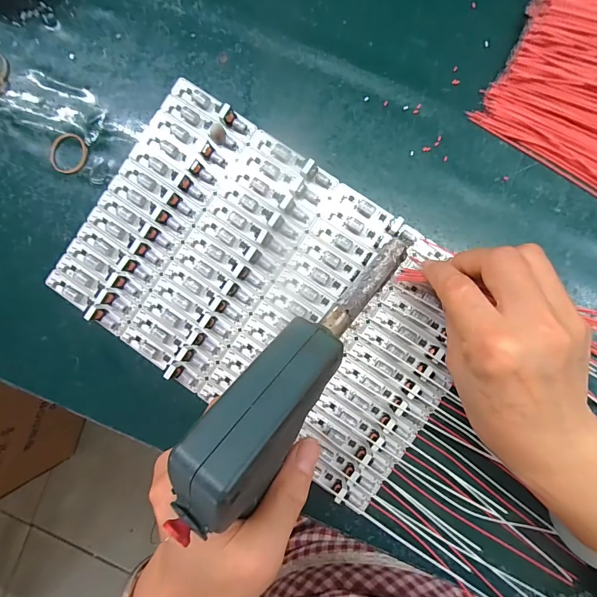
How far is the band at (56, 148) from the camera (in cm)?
28.2
